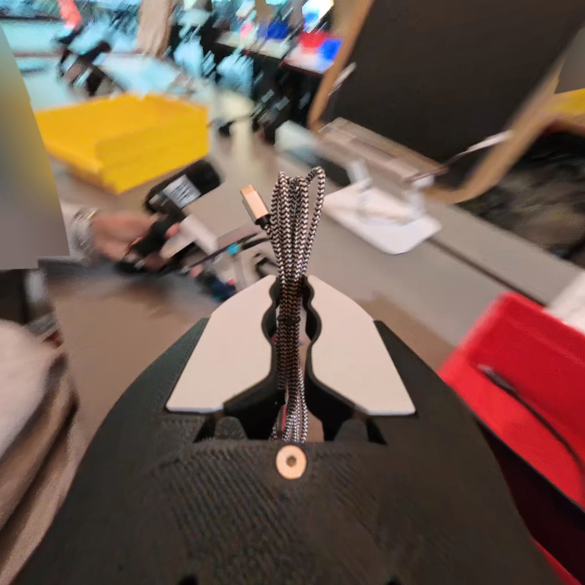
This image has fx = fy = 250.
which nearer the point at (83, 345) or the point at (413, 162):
point at (83, 345)
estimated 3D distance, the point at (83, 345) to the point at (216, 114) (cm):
92.3
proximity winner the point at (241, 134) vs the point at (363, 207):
point at (363, 207)
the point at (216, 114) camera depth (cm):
88.7
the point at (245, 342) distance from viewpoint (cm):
8.5
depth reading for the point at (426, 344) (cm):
33.5
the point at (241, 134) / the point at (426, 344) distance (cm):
81.0
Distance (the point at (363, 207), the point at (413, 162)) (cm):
18.5
